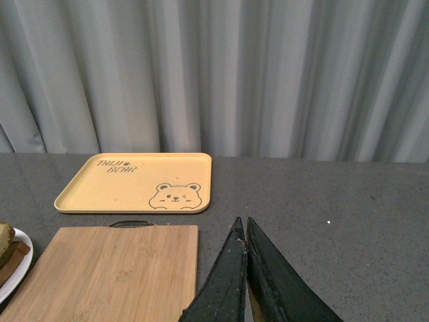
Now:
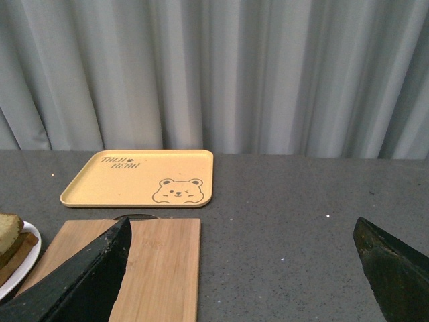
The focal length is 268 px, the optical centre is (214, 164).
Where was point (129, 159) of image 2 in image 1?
[125, 163]
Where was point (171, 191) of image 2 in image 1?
[169, 196]
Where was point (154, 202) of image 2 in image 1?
[151, 207]
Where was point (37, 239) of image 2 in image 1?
[29, 248]
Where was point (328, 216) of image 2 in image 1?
[328, 222]
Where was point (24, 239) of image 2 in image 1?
[15, 249]
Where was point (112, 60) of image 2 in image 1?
[107, 61]
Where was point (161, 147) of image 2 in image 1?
[159, 150]
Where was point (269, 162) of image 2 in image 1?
[268, 166]
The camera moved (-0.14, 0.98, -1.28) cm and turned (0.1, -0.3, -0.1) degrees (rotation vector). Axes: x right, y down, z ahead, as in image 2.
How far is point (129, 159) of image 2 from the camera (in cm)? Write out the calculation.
Match in image 1: (125, 163)
Lens distortion: small
Without the rotation = (125, 163) rotated by (-0.1, 0.3, 0.1) degrees = (127, 163)
Parallax in y = 163 - 159 = 4 px, too small to triangulate
Estimated depth ≈ 69.8 cm
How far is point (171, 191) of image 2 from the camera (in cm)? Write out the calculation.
Match in image 1: (169, 196)
Lens distortion: small
Without the rotation = (169, 196) rotated by (-0.1, 0.3, 0.1) degrees = (170, 196)
Parallax in y = 196 - 191 = 5 px, too small to triangulate
Estimated depth ≈ 57.1 cm
